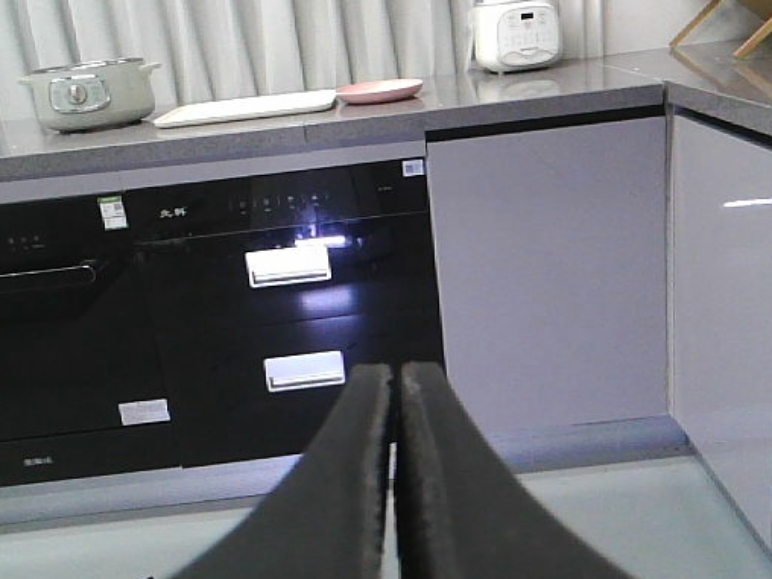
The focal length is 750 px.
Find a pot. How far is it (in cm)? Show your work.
Location: (96, 94)
Edges: (88, 63), (96, 126)
Size in the image = sqrt((96 - 88)**2 + (126 - 63)**2) = 64 px
Physical size ~ 13.2 cm
Distance from the camera = focal length * physical size / size in the image = 750 * 13.2 / 64 = 154.7 cm
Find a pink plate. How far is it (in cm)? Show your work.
Location: (373, 91)
Edges: (338, 95), (421, 87)
Size in the image = sqrt((421 - 338)**2 + (95 - 87)**2) = 83 px
Physical size ~ 17.8 cm
Distance from the camera = focal length * physical size / size in the image = 750 * 17.8 / 83 = 160.8 cm
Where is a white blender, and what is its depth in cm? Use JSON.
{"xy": [517, 11], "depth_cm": 178.6}
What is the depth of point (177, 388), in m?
1.60
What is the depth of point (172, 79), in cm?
204.2
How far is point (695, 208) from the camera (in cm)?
136.9
